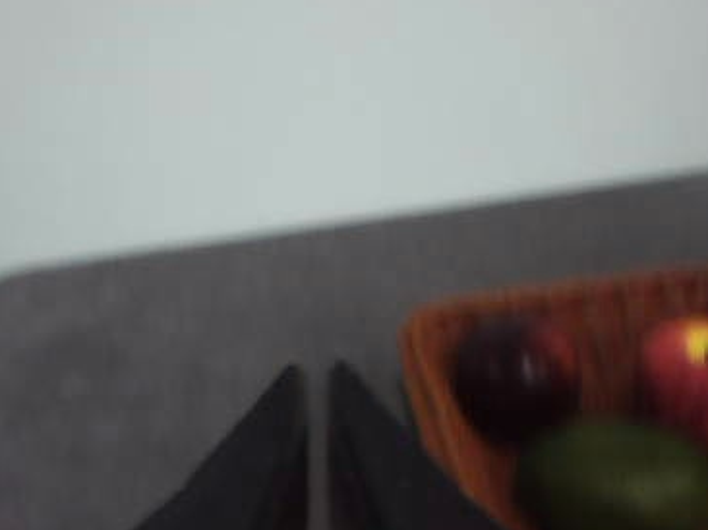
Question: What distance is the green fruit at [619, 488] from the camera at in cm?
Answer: 34 cm

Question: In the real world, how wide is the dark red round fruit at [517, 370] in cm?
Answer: 6 cm

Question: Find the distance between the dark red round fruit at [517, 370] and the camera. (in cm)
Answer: 42 cm

